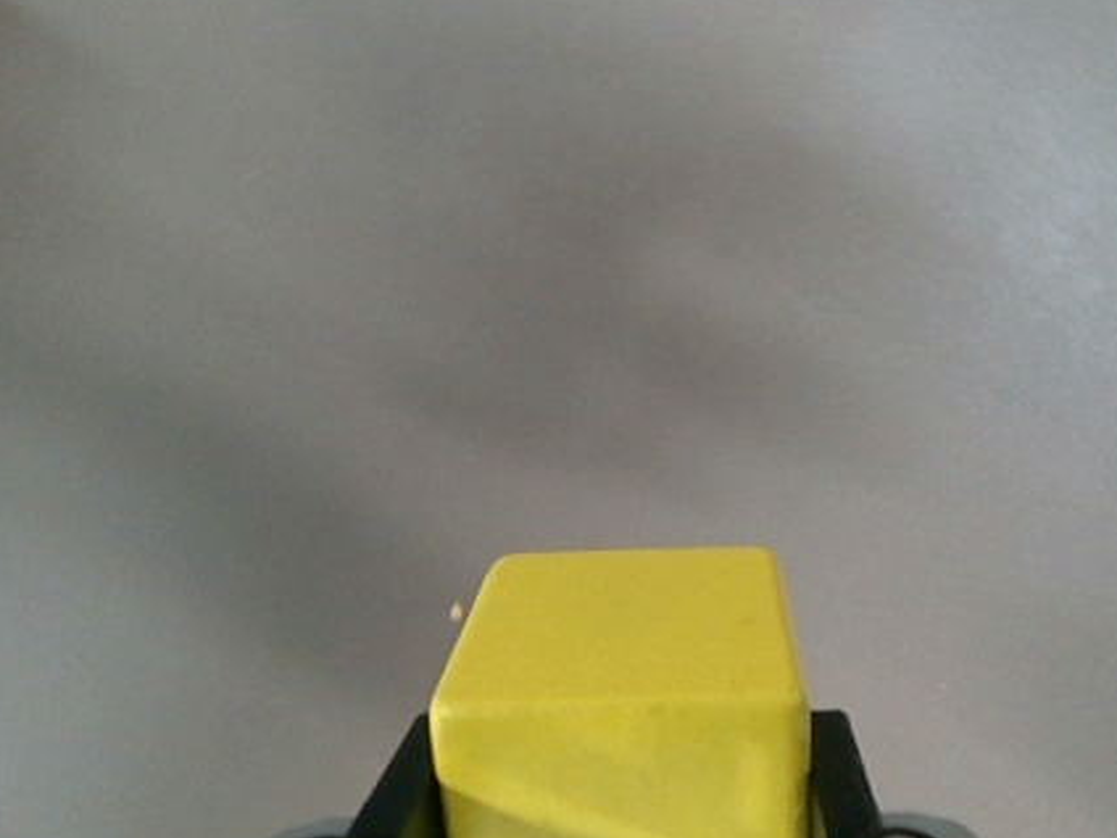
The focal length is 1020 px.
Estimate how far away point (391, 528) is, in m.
0.38
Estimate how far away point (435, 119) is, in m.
0.34
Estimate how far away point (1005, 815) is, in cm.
35.9
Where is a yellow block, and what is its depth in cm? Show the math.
Position in the image: (620, 715)
Edges: (442, 783), (808, 774)
Apparent size = √((808 - 442)² + (783 - 774)²) = 366 px
Actual size ≈ 4.8 cm
Distance = focal length · actual size / apparent size = 1020 · 4.8 / 366 = 13.4 cm
